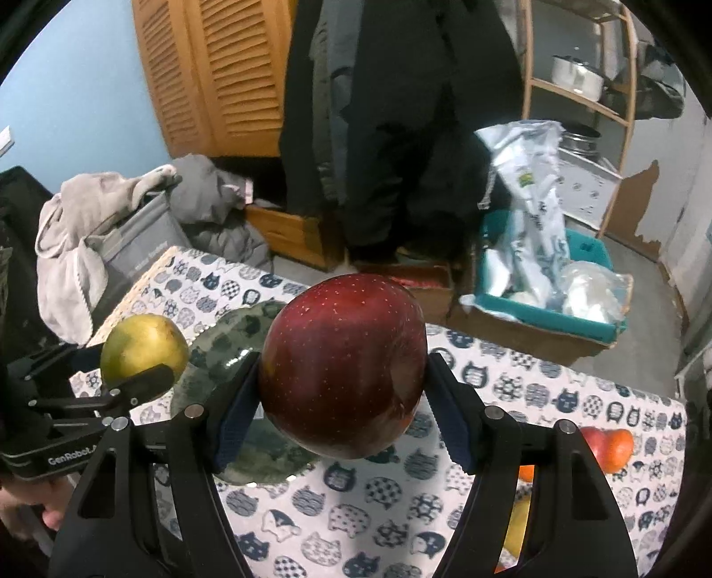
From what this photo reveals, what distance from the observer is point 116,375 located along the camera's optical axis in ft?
0.425

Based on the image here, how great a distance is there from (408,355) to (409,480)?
9.10 inches

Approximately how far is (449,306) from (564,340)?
13.28 inches

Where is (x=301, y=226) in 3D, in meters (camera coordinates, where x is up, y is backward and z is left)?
(0.193, -0.841, 0.136)

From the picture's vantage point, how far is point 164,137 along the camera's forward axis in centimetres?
86.3

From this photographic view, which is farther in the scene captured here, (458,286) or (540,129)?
(458,286)

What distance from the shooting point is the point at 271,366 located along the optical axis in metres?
0.096

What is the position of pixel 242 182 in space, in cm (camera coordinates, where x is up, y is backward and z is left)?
(38.8, -90.9, 37.3)

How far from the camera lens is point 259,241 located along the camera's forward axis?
0.960 metres

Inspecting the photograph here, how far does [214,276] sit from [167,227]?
0.703 feet

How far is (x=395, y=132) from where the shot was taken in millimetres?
401

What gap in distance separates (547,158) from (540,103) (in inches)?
16.16

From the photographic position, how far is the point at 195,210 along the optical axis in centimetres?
71.5

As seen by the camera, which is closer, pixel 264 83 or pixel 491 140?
pixel 491 140

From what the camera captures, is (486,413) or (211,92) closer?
(486,413)

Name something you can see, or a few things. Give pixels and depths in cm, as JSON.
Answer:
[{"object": "plate", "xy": [227, 347], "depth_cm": 38.7}, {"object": "dark red apple", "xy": [343, 365], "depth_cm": 8.6}]

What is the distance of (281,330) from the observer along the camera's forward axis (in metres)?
0.099

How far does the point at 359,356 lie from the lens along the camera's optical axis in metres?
0.087
